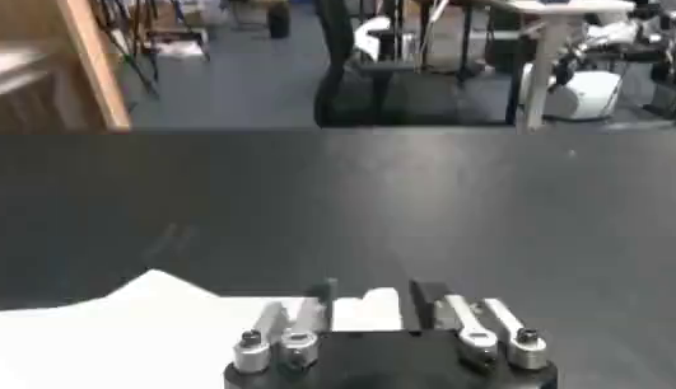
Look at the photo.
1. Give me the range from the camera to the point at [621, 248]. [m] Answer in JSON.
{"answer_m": 0.288}
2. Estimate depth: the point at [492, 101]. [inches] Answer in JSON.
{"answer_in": 116.3}
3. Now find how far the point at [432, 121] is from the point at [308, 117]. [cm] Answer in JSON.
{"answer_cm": 148.8}
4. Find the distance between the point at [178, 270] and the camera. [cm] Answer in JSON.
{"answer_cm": 29.4}
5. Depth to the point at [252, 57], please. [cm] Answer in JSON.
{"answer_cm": 432.5}
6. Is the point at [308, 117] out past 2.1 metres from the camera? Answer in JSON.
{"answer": true}
